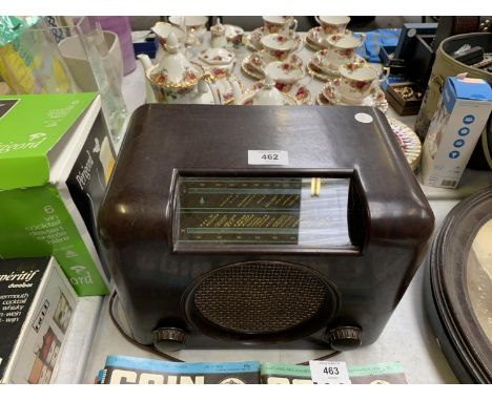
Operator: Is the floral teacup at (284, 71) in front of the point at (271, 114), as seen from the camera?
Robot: no
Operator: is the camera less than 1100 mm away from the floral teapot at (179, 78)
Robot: yes
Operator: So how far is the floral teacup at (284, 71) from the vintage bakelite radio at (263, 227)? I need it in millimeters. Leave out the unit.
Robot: 475
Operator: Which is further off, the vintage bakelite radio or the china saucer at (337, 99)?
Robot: china saucer
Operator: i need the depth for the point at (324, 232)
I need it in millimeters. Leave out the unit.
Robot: 595
